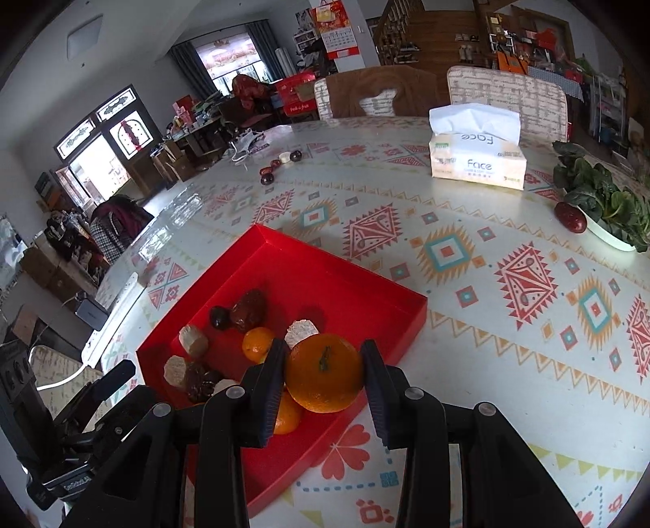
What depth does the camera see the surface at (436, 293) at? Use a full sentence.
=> From the look of it, the surface at (436, 293) is 212 millimeters from the camera.
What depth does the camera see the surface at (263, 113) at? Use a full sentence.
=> From the look of it, the surface at (263, 113) is 2973 millimeters from the camera.
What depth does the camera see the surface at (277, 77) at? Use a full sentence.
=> From the look of it, the surface at (277, 77) is 4889 millimeters from the camera.
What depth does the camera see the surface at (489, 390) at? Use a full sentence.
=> From the look of it, the surface at (489, 390) is 144 millimeters from the camera.
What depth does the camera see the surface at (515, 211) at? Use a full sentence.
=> From the look of it, the surface at (515, 211) is 232 millimeters from the camera.
